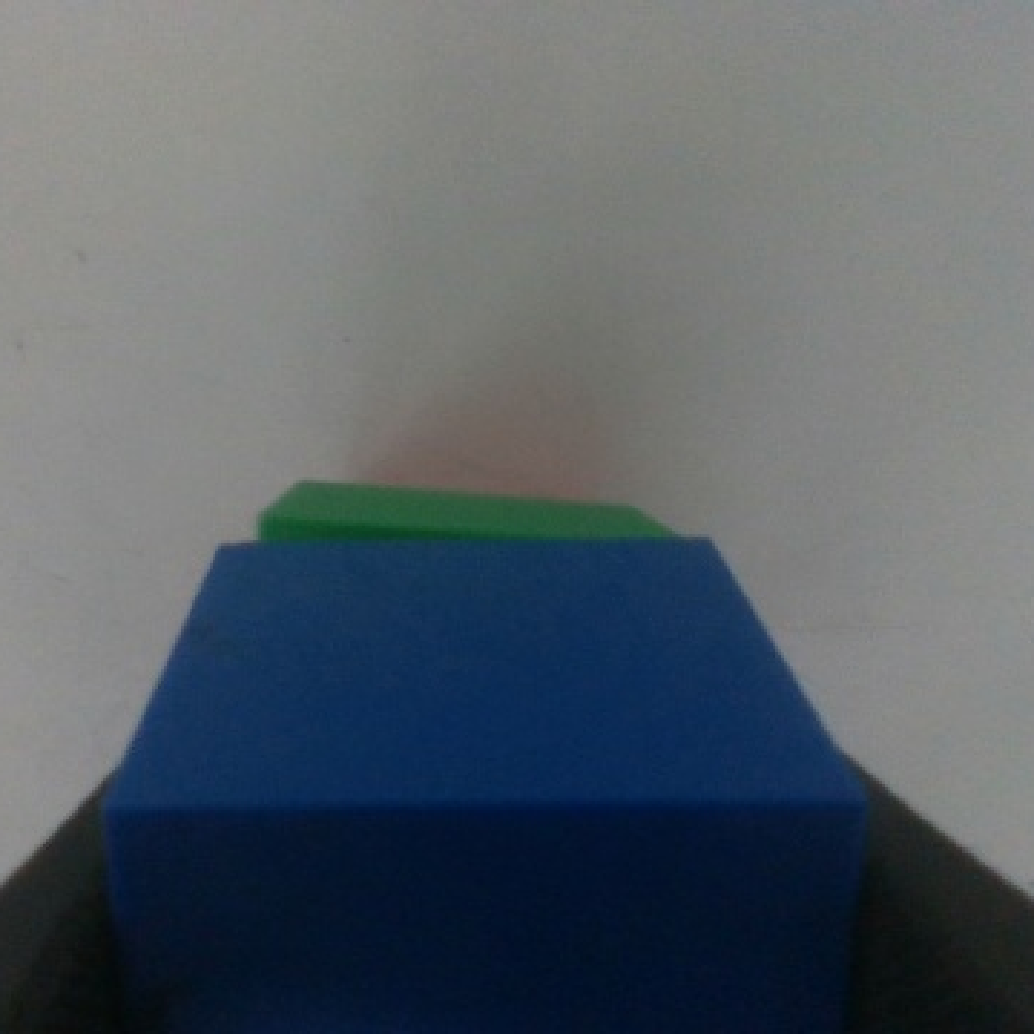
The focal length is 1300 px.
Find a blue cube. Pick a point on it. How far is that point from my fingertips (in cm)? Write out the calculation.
Where the fingertips would meet: pixel (487, 856), depth ≈ 11.9 cm
Blue cube: pixel (486, 805), depth ≈ 10.1 cm
Forward = object depth − fingertip depth = 10.1 − 11.9 = -1.8 cm
Right of the fingertips ≈ -0.1 cm
Down from the fingertips ≈ -0.9 cm
Total distance = √(forward² + right² + down²) = √((-1.8)² + (-0.1)² + (-0.9)²) = 2.0 cm
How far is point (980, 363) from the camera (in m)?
0.252
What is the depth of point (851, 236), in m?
0.249
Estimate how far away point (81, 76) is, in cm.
23.8
